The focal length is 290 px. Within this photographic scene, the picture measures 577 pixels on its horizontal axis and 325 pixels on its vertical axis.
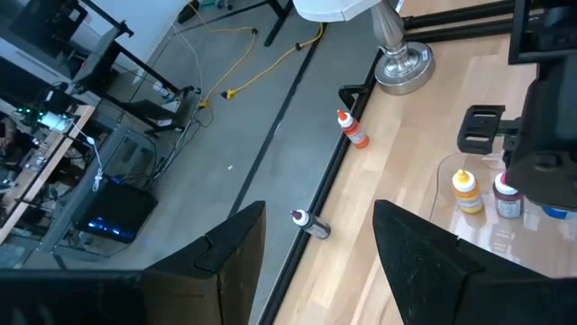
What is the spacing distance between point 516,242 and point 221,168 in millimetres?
2302

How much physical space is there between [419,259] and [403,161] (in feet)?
1.783

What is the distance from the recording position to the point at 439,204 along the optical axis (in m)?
0.505

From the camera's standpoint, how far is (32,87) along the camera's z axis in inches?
101.37

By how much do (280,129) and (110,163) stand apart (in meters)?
2.058

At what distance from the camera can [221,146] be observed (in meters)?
2.681

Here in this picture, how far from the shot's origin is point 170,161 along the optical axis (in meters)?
3.113

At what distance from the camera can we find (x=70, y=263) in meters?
2.943

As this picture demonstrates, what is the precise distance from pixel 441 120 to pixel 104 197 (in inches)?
112.17

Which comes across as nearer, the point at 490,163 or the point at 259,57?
the point at 490,163

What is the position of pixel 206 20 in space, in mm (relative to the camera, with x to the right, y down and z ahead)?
(-1379, -2342, 4690)

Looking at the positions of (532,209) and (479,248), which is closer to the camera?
(479,248)

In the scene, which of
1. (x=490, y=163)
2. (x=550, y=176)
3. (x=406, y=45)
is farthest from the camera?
(x=406, y=45)

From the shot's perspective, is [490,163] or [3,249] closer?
[490,163]

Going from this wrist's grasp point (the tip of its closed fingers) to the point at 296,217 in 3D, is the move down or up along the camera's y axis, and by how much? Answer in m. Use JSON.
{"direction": "down", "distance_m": 0.076}

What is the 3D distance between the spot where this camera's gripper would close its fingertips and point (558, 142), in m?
0.148

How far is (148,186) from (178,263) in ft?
11.172

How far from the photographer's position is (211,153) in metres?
2.723

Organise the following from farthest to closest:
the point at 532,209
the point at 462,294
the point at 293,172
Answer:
the point at 293,172
the point at 532,209
the point at 462,294

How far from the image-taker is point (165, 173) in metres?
3.036

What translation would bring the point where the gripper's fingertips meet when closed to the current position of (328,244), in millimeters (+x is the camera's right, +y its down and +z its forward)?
(65, 140, 479)

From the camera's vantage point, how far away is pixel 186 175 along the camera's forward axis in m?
2.796

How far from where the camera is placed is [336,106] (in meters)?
2.071

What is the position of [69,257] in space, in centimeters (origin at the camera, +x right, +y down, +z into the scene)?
(-210.6, 87.8, 274.6)

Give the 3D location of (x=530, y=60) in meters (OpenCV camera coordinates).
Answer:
(0.149, -0.065, 0.179)

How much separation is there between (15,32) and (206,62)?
1.842 m

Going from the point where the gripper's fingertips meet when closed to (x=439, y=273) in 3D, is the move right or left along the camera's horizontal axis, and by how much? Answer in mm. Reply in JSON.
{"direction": "right", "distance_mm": 25}
